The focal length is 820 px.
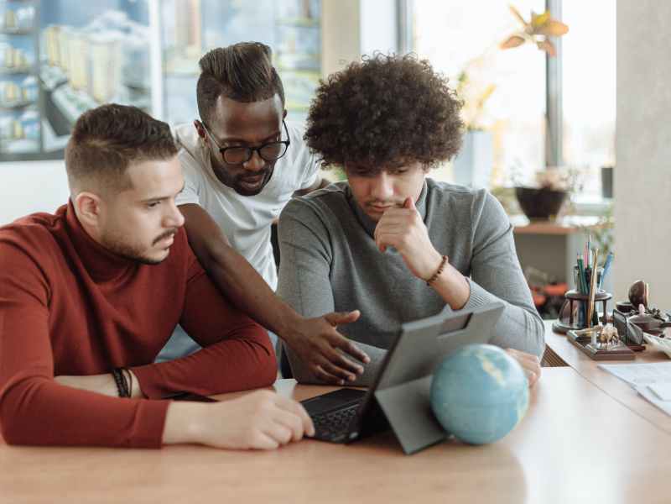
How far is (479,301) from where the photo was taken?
65.2 inches

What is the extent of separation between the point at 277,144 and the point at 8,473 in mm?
1009

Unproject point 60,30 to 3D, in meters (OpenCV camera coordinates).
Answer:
(-1.48, -1.19, 4.43)

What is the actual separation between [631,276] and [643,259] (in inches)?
3.9

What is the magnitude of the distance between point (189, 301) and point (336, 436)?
60 centimetres

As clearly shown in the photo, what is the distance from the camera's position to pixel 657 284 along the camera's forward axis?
2914 millimetres

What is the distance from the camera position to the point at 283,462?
1.22 meters

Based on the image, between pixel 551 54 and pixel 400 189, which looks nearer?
pixel 400 189

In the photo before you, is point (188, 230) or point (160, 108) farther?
point (160, 108)

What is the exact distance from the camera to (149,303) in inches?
66.6

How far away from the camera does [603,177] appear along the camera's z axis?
4.05 m

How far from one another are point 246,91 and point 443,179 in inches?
124

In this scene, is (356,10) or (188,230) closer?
(188,230)

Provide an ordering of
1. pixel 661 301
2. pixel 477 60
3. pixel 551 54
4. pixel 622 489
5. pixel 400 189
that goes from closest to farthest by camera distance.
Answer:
pixel 622 489
pixel 400 189
pixel 661 301
pixel 551 54
pixel 477 60

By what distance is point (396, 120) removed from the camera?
68.2 inches

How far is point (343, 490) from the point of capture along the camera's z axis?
1.12 m

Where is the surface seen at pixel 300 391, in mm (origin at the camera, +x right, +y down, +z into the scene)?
(-67, 268, 1587)

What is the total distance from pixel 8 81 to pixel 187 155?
8.43ft

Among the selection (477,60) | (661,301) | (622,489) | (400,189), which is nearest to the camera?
(622,489)

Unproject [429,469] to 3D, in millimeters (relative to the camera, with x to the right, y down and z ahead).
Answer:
(136, 313, 1184)

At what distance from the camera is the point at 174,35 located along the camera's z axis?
490cm

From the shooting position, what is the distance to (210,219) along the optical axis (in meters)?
1.93

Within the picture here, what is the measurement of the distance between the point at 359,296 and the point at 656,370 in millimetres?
635
